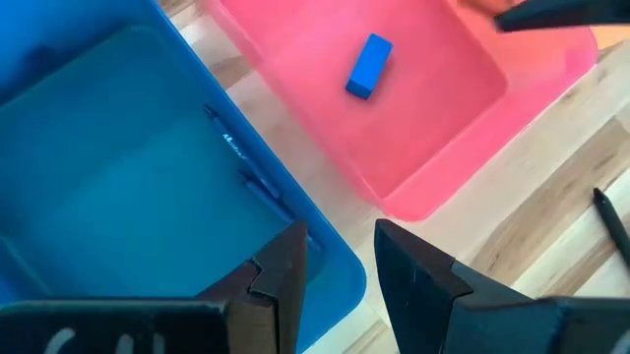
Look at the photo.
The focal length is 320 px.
Query: Is the part of the pink bin at (x=473, y=79) lost if only the left half of the frame is kept?
Result: yes
Query: A card covers exactly one half of the image, right or left. Which half must it be if the part of the pink bin at (x=473, y=79) is hidden?
Result: right
Query: In a horizontally flipped, selfie-style version of this photo, is the blue bin at (x=134, y=217) on the right or left?
Result: right
